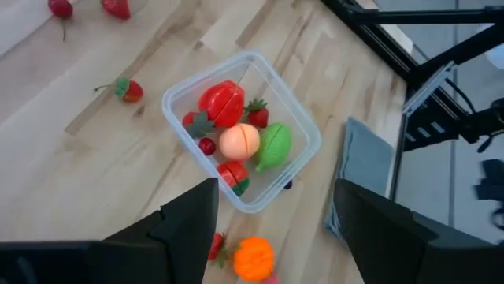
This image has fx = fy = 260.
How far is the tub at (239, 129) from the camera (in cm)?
31.4
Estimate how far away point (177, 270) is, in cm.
6.4
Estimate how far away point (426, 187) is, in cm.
199.2
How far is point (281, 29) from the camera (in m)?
0.493
